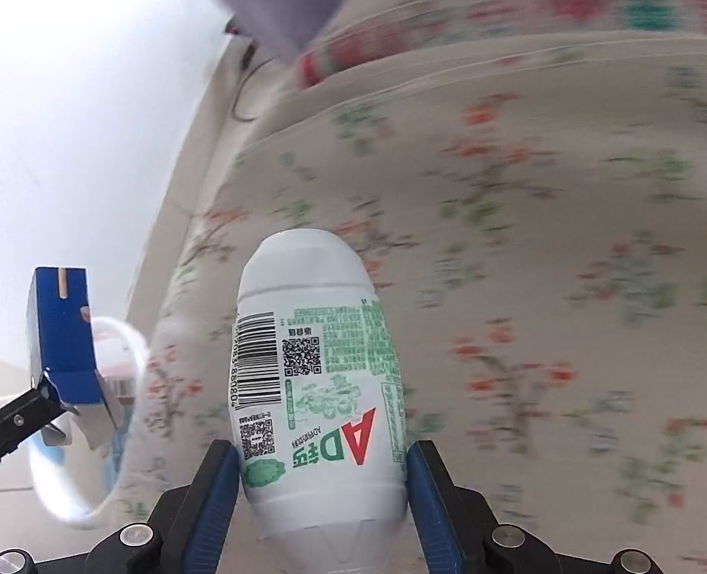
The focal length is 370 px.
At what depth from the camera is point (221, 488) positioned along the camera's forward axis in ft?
0.276

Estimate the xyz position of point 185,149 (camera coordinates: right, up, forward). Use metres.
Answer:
(-0.370, 0.321, 0.794)

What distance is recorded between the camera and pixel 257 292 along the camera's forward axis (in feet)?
0.387

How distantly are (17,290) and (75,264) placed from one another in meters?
0.120

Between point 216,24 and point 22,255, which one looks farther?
point 216,24

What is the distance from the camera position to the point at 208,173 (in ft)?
2.816

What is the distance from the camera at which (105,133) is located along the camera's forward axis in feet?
1.981

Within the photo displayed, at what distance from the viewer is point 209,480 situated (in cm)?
8.2

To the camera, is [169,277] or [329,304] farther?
[169,277]

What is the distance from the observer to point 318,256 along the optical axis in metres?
0.124

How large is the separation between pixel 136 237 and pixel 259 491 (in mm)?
717

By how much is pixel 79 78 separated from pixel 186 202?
372 millimetres

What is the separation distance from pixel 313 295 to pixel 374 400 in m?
0.036

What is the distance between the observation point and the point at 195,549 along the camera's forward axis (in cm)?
6.3

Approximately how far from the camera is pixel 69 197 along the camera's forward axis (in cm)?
53.8

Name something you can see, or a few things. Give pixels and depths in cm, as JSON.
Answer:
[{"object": "small white AD milk-drink bottle", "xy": [324, 403], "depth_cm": 10.0}]

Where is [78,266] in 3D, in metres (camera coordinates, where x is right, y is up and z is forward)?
(-0.466, 0.049, 0.552)
